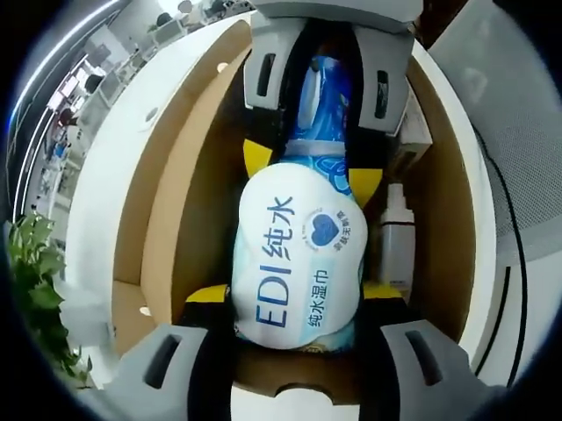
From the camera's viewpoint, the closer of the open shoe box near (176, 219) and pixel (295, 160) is the open shoe box near (176, 219).
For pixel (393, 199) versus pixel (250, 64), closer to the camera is pixel (250, 64).
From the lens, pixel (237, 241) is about 11cm away.
